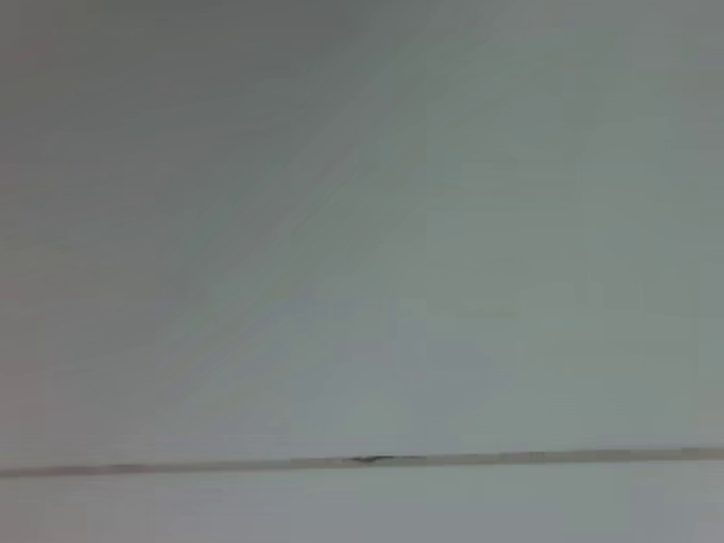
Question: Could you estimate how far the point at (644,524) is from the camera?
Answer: The depth is 15.2 in.

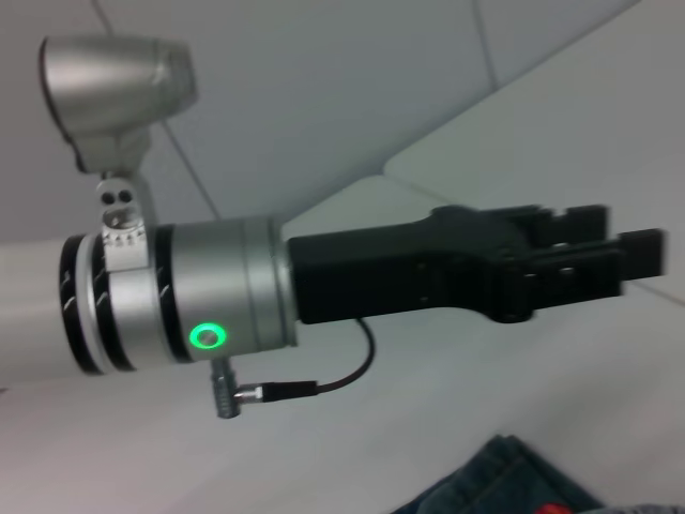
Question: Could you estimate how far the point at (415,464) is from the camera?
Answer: The depth is 16.5 in.

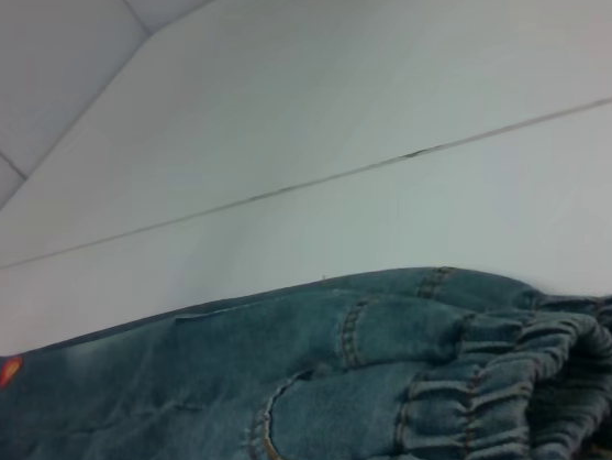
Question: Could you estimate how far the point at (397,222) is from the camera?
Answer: The depth is 15.6 in.

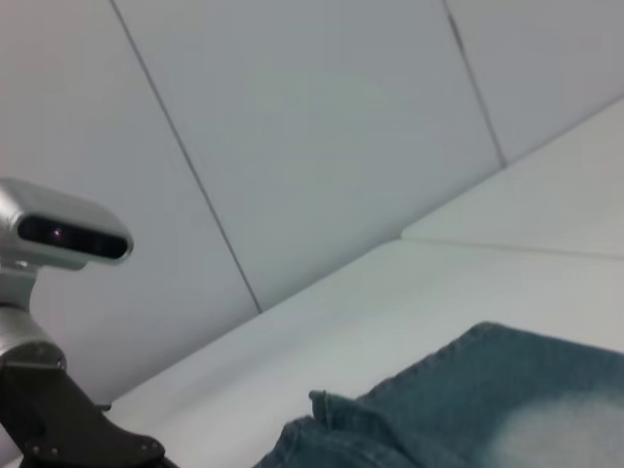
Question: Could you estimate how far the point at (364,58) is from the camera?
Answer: The depth is 36.7 in.

